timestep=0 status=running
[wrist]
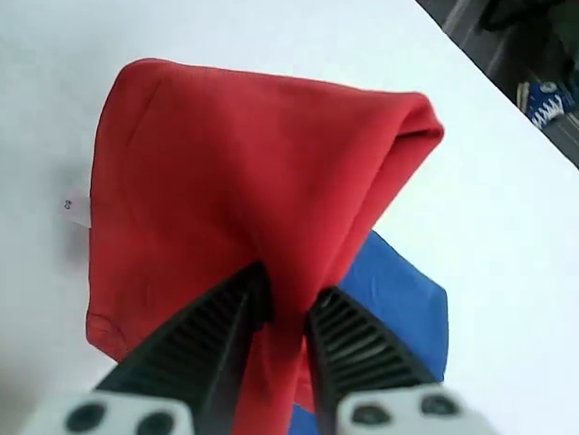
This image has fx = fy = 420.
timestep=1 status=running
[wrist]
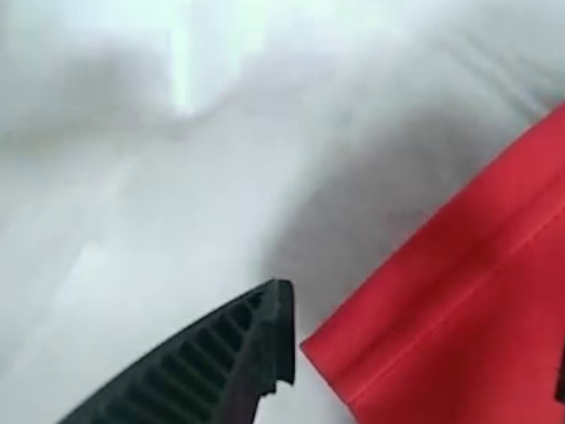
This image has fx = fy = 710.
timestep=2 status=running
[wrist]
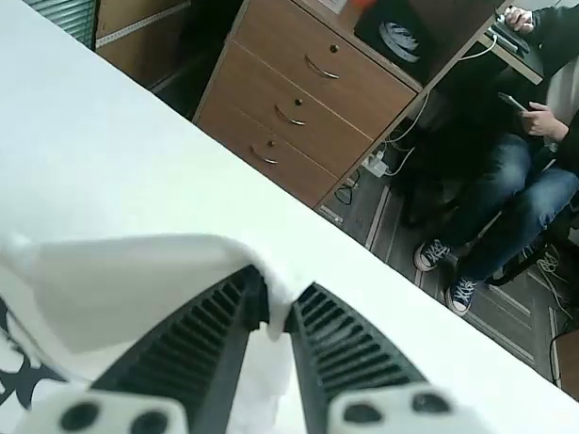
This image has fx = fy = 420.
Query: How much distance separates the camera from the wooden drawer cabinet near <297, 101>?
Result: 50.4 inches
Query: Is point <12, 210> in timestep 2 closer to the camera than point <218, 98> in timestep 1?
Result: No
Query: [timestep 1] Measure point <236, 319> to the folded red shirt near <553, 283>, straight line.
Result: 2.4 inches
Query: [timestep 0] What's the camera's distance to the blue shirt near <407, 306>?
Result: 13.8 inches
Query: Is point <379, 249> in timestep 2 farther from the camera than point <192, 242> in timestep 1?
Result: Yes
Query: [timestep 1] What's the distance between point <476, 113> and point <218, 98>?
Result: 2.6 inches
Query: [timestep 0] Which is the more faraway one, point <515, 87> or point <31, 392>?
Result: Point <515, 87>
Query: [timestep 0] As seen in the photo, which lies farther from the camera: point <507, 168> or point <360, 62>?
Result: Point <507, 168>
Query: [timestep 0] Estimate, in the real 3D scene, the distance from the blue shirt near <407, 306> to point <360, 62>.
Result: 8.9 inches
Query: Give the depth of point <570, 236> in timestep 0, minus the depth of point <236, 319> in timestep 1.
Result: 14.4 inches
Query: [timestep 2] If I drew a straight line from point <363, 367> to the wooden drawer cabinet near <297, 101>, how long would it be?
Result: 49.2 inches
